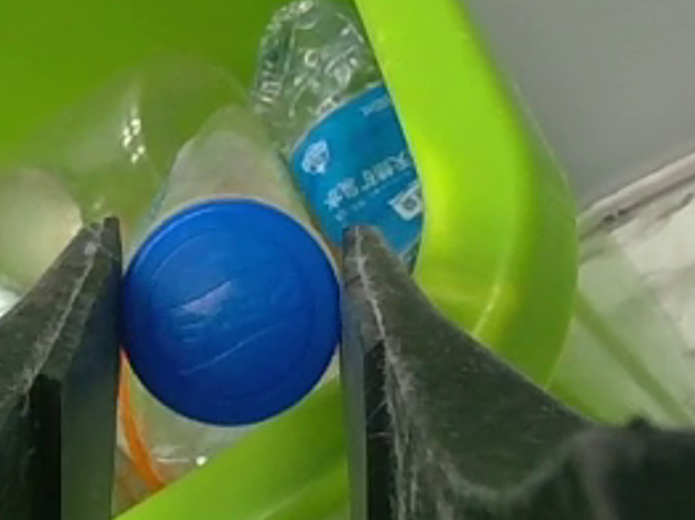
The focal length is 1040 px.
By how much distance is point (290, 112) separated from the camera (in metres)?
0.399

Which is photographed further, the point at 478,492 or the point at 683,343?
the point at 683,343

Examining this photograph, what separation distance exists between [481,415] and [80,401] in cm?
4.4

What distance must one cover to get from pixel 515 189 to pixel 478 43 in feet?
0.103

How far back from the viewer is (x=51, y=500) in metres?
0.096

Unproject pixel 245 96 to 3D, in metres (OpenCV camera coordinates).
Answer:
(-0.041, -0.066, 0.415)

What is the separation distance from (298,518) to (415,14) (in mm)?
86

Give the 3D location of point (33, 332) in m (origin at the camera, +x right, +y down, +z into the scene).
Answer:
(-0.031, 0.007, 0.104)

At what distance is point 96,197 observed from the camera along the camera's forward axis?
431 millimetres

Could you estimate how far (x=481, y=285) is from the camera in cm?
15.2

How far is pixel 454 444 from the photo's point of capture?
7.7 cm

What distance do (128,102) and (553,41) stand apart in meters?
0.208

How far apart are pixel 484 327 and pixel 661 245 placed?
1.446ft

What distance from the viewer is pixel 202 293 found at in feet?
0.435

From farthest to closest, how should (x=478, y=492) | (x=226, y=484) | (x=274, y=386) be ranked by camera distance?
(x=226, y=484) > (x=274, y=386) > (x=478, y=492)

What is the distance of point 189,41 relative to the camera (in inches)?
16.57

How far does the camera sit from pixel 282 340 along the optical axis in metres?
0.133

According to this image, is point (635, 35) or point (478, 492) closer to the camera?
point (478, 492)

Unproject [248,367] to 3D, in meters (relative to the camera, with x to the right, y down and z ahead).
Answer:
(-0.013, 0.013, 0.133)

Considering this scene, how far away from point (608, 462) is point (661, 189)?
0.555 metres

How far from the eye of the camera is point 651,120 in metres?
0.544

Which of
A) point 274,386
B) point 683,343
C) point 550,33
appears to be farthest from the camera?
point 683,343

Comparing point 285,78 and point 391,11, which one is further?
point 285,78
